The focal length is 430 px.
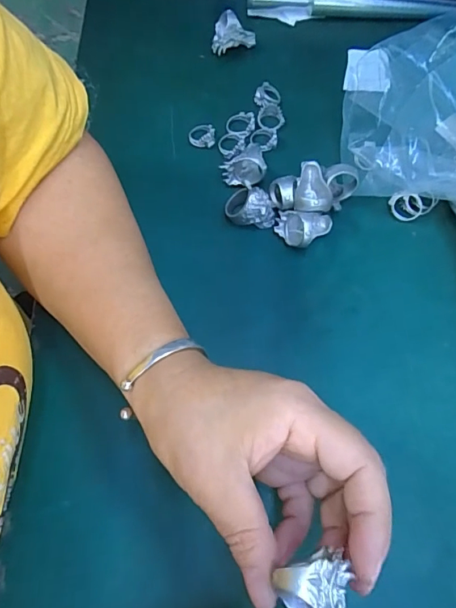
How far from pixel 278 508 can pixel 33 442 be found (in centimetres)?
15.0

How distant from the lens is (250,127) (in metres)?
0.355

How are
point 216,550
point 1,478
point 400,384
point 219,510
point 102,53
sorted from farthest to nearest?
point 102,53 > point 400,384 > point 216,550 > point 1,478 > point 219,510

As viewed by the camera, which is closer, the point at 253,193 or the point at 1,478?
the point at 1,478

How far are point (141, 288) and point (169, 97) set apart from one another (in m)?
0.234

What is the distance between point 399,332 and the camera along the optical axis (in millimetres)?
294

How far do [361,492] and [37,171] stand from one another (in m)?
0.218

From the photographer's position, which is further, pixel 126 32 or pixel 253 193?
pixel 126 32

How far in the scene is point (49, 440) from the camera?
259 millimetres

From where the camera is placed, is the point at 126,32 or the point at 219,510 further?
the point at 126,32

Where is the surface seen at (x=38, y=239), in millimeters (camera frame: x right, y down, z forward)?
(-104, -35, 236)

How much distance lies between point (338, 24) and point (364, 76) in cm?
7.3

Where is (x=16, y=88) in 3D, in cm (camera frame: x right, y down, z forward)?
(-9.7, -9.8, 19.7)

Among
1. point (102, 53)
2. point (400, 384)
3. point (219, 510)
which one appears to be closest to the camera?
point (219, 510)

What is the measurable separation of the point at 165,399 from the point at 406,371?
0.174 m

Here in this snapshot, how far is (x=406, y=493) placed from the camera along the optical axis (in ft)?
0.843

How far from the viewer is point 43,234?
235 millimetres

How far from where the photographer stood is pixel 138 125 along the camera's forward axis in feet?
1.212

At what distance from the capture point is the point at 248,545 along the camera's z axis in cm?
17.3

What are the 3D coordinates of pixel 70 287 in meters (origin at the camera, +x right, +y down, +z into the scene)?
(-0.085, -0.009, 0.233)

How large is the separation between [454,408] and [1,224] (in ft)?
0.967

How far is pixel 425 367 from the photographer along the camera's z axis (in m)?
0.285

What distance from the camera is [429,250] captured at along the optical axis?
0.320 m
